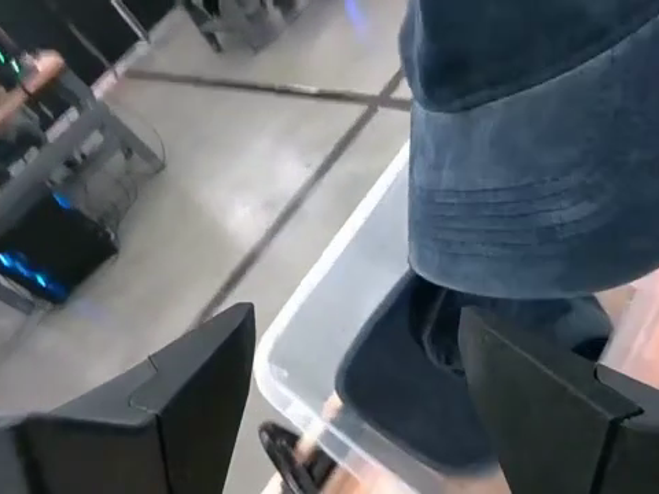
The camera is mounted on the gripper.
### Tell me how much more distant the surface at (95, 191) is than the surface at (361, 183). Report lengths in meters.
1.07

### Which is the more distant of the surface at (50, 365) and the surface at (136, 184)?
surface at (136, 184)

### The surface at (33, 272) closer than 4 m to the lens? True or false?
True

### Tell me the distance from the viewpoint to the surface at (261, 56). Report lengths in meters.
3.26

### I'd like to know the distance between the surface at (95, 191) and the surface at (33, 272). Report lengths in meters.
0.83

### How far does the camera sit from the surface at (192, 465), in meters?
0.07

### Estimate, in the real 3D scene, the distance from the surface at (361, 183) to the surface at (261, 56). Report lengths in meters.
1.86

